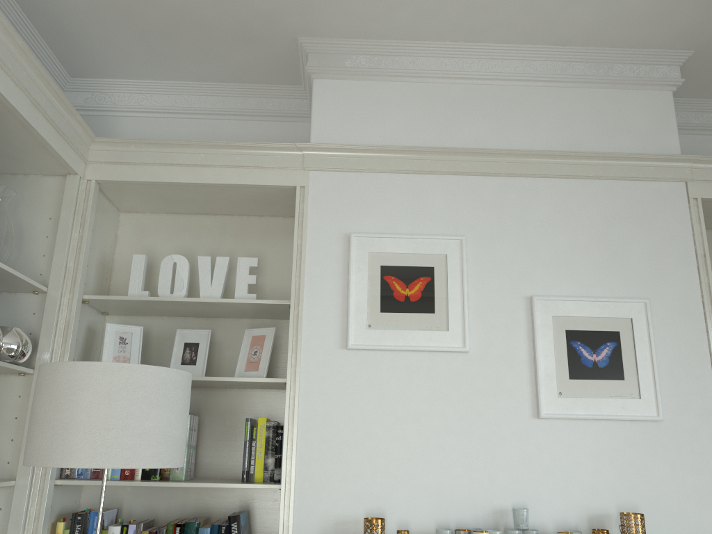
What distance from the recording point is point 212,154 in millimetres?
2721

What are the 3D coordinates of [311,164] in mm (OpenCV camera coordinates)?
(-197, -451, 2714)

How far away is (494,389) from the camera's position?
2.48 m

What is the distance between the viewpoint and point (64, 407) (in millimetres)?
1604

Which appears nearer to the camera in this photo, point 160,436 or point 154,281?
point 160,436

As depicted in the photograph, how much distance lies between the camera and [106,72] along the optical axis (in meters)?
3.13

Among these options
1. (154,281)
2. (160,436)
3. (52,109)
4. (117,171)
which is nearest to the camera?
(160,436)

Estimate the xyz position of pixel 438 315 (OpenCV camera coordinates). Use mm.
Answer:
(339, 199, 2538)

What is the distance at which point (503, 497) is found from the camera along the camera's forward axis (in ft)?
7.74

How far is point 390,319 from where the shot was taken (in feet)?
8.29

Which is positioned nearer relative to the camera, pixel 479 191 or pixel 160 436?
pixel 160 436

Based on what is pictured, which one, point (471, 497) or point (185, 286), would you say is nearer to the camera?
point (471, 497)

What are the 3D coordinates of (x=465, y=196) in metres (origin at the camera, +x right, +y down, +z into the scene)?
(0.48, -0.31, 2.71)

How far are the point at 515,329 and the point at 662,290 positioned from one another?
660 millimetres

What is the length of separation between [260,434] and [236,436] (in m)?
0.28

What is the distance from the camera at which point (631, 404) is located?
96.8 inches

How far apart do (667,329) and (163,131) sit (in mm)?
2569

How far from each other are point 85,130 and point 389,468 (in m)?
1.87

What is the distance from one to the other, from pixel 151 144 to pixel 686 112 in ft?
8.95

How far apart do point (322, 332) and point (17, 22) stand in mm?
1919

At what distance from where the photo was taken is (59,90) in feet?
7.64

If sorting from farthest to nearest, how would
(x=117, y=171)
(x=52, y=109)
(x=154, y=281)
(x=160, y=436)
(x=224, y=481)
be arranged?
1. (x=154, y=281)
2. (x=117, y=171)
3. (x=224, y=481)
4. (x=52, y=109)
5. (x=160, y=436)

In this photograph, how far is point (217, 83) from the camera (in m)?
3.20
